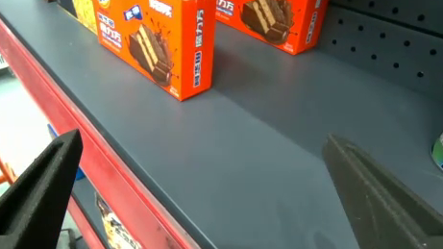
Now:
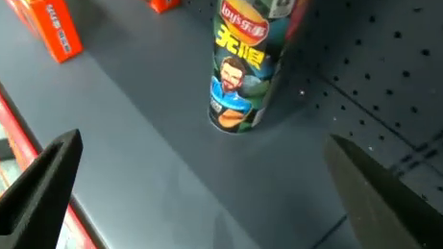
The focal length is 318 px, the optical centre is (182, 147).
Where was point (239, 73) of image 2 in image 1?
out of view
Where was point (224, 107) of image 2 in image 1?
out of view
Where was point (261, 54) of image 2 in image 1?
out of view
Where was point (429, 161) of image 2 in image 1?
out of view
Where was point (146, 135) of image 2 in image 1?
hidden
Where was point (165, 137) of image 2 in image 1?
hidden
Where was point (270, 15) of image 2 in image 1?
out of view
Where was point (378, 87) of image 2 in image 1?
out of view
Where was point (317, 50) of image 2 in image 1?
out of view
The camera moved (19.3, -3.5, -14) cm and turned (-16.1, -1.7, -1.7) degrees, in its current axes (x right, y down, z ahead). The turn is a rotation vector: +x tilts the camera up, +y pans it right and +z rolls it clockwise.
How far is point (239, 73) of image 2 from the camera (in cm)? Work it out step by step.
Match in image 1: out of view, so can't triangulate
Depth: about 29.6 cm
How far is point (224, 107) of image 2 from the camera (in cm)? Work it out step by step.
Match in image 1: out of view, so can't triangulate
Depth: about 34.9 cm
